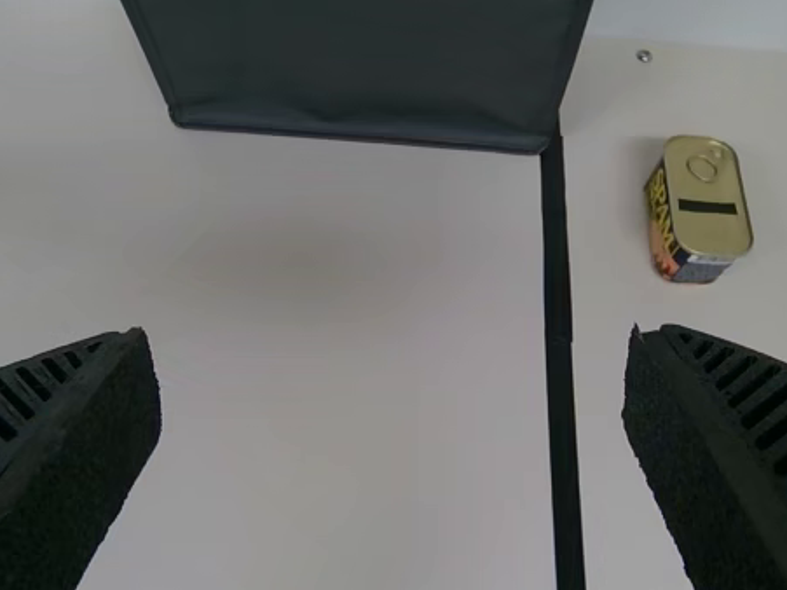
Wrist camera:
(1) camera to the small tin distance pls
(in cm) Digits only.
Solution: 46.3
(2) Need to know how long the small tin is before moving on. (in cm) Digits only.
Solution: 10.8
